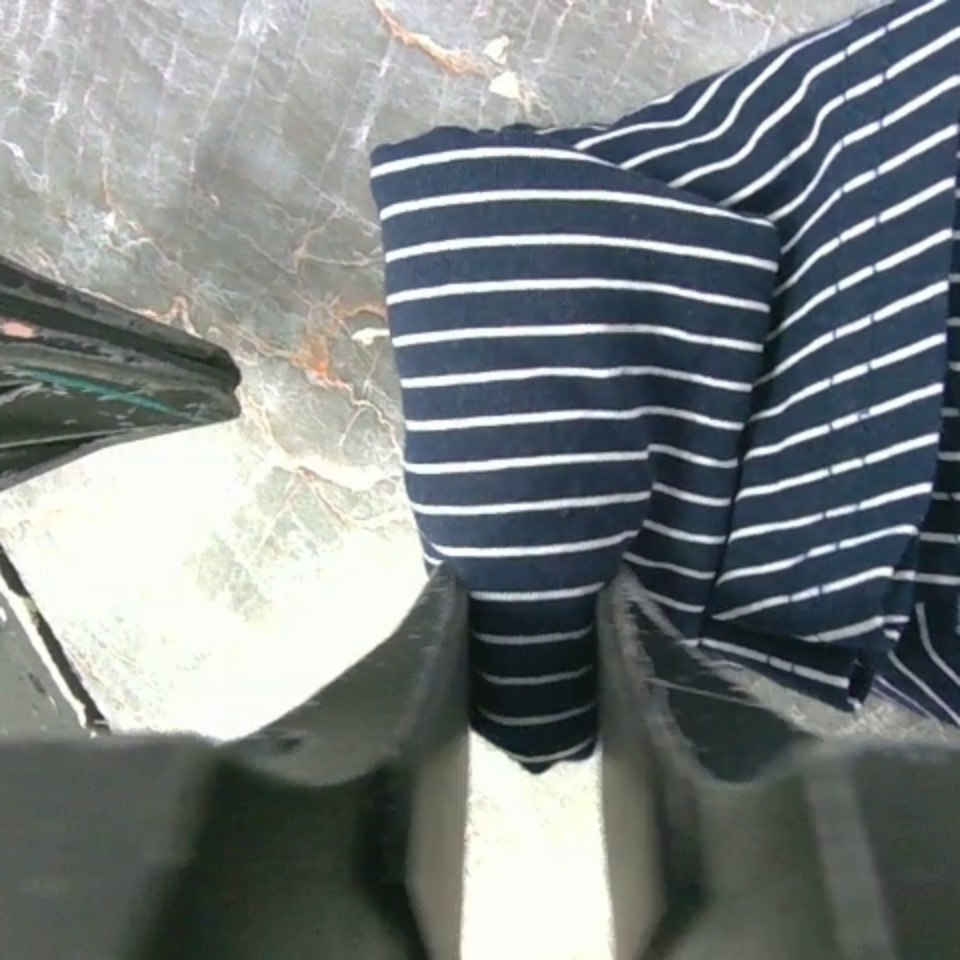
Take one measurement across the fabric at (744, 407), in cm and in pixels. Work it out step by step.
Actual size ~ 10.3 cm
Edges: (664, 99), (820, 699)
Size in the image = sqrt((820 - 664)**2 + (699 - 99)**2) = 620 px
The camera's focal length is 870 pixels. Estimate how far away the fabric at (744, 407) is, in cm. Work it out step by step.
Depth = focal length * actual size / size in the image = 870 * 10.3 / 620 = 14.5 cm
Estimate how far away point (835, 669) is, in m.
0.134
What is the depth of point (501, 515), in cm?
12.6
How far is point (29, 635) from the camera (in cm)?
26.5
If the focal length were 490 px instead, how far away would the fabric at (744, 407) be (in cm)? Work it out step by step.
Depth = focal length * actual size / size in the image = 490 * 10.3 / 620 = 8.1 cm
